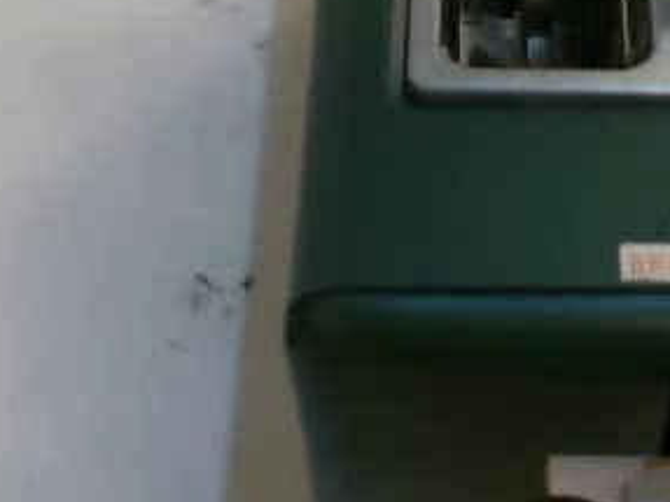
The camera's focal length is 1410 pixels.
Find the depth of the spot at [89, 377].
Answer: 15 inches
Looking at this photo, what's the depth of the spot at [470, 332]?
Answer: 8 inches
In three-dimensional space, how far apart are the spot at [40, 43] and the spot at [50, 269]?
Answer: 3 inches
